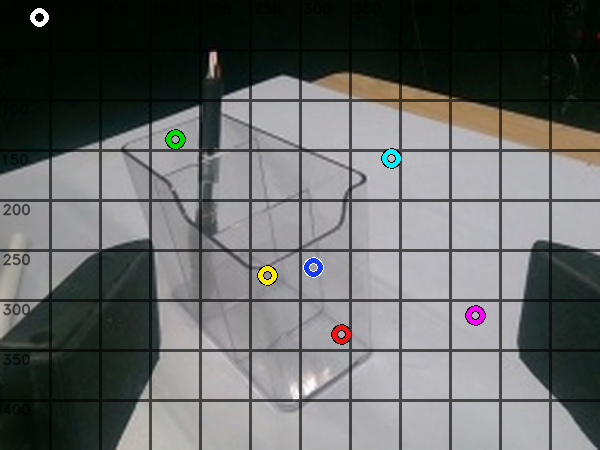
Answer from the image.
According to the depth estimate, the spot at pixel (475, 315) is 0.28 metres from the camera.
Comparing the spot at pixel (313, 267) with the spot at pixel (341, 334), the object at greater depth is the spot at pixel (341, 334).
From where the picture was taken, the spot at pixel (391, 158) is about 0.45 metres away.
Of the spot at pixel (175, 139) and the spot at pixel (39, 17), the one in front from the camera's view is the spot at pixel (175, 139).
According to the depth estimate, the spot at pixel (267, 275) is 0.20 metres from the camera.
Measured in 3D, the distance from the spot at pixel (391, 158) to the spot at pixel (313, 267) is 0.27 metres.
